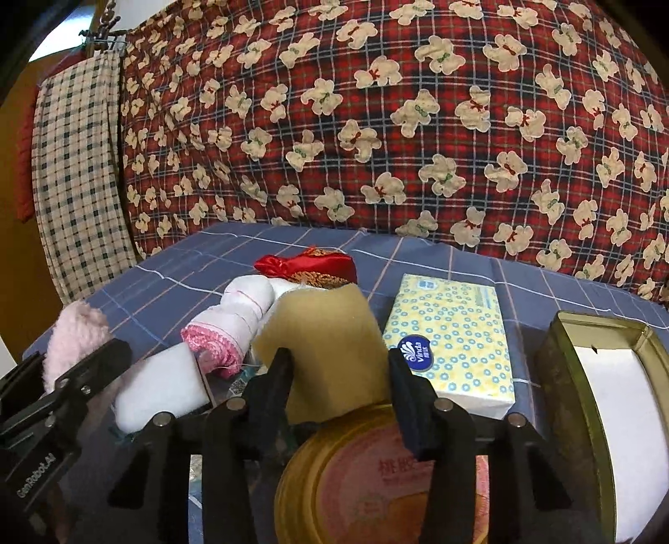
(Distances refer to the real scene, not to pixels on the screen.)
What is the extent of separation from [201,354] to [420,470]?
164mm

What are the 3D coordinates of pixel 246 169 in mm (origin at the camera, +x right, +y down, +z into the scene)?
(-190, -248, 473)

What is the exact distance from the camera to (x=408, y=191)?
393 millimetres

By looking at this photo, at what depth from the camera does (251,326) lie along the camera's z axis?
196mm

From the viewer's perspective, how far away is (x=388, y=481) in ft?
0.275

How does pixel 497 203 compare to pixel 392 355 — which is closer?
pixel 392 355

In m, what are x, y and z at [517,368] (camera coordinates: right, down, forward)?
(0.166, 0.074, 0.186)

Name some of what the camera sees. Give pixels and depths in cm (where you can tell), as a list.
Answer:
- Vinda tissue pack [452,339]: 15.3 cm
- pink plush [75,331]
- tan sponge [326,347]: 10.3 cm
- white foam block [163,389]: 10.4 cm
- round gold-rimmed tin lid [376,481]: 8.4 cm
- open rectangular tin [606,398]

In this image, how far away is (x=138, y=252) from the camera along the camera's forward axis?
73.1 cm

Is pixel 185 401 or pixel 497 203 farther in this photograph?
pixel 497 203

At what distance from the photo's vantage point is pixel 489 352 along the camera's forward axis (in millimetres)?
141

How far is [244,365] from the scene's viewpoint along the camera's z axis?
19.0cm

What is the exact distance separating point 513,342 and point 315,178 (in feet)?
1.321

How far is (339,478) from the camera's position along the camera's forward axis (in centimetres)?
8.6

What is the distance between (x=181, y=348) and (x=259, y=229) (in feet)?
1.340

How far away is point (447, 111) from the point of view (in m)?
0.293

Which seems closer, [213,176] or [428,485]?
[428,485]

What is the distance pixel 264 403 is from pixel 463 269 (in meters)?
0.349
